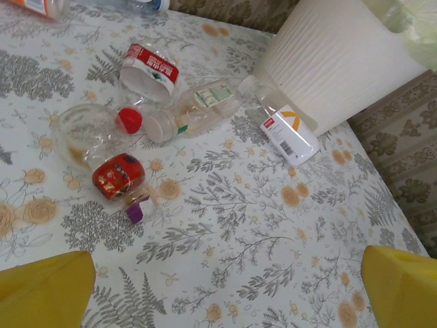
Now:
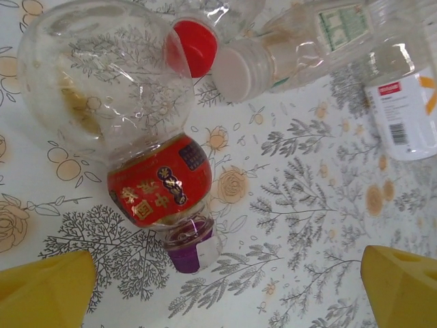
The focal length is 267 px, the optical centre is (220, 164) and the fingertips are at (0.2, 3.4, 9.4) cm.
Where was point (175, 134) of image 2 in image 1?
[120, 153]
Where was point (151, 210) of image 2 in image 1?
[113, 186]
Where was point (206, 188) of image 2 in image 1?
[140, 174]
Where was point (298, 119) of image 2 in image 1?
[211, 150]
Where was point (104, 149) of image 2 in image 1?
[89, 172]
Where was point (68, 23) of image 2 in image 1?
[70, 117]
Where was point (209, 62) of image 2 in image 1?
[139, 125]
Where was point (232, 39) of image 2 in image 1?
[152, 112]
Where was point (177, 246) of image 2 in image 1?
[129, 205]
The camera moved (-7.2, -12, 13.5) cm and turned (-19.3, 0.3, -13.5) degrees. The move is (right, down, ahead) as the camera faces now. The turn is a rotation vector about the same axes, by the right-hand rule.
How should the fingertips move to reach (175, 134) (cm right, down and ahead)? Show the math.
Match in image 1: (120, 153)
Lens distortion: small
With the camera's turn undone = (120, 153) rotated by (19.3, -0.3, 13.5) degrees = (126, 32)
Shift in y = 32 − 134 = -102 px
Pixels from centre = 32 − 164 = -132 px
Depth = (focal length × move down − pixels from centre × move ahead) / shift = (267 × (-12) − (-132) × 13.5) / (-102) = (-3204 − (-1782)) / (-102) = -1422 / (-102) = 13.9 cm
Right of the camera = (x − centre x) × depth / focal length = (175 − 220) × 13.9 / 267 = -2.3 cm
Down from the camera = (y − centre y) × depth / focal length = (134 − 164) × 13.9 / 267 = -1.6 cm
Offset = (right, down, depth) − fingertips = (-2.3, -1.6, 13.9) − (0.2, 3.4, 9.4) = (-2.5, -5.0, 4.5) cm
Between the fingers? no
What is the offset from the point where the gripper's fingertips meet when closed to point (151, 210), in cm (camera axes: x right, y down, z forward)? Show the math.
Match in image 1: (113, 186)
Lens distortion: small
With the camera's turn undone = (113, 186) rotated by (19.3, -0.3, 13.5) degrees = (115, 68)
Shift in y = 68 − 210 = -142 px
Pixels from centre = 68 − 164 = -96 px
Depth = (focal length × move down − pixels from centre × move ahead) / shift = (267 × (-12) − (-96) × 13.5) / (-142) = (-3204 − (-1296)) / (-142) = -1908 / (-142) = 13.4 cm
Right of the camera = (x − centre x) × depth / focal length = (151 − 220) × 13.4 / 267 = -3.5 cm
Down from the camera = (y − centre y) × depth / focal length = (210 − 164) × 13.4 / 267 = 2.3 cm
Offset = (right, down, depth) − fingertips = (-3.5, 2.3, 13.4) − (0.2, 3.4, 9.4) = (-3.7, -1.1, 4.0) cm
Between the fingers? no
